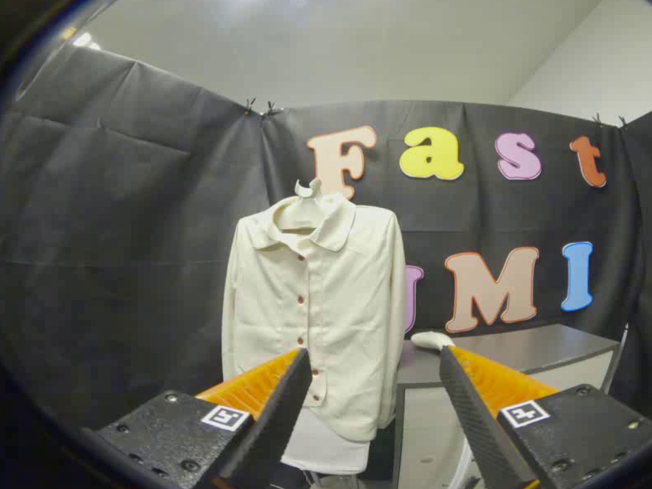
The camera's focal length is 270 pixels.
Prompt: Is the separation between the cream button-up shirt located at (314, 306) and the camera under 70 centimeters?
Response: yes

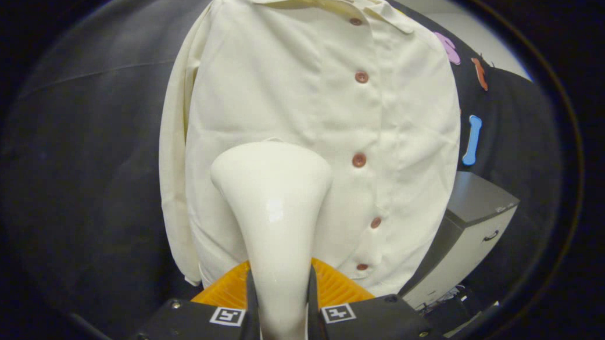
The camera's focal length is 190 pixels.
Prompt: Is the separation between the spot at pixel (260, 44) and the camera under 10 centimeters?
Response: no

